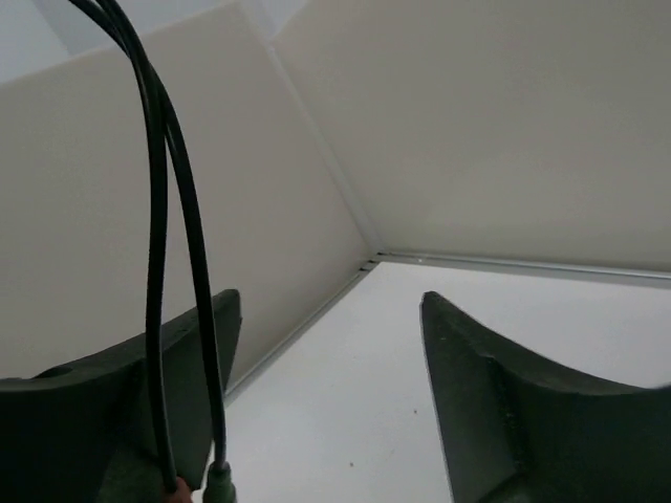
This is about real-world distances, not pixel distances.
spatial distance the spot at pixel (432,58) to the spot at pixel (262,104) = 34 centimetres
the spot at pixel (306,461) depth (from camera) = 48 centimetres
depth of the spot at pixel (432,58) = 56 centimetres
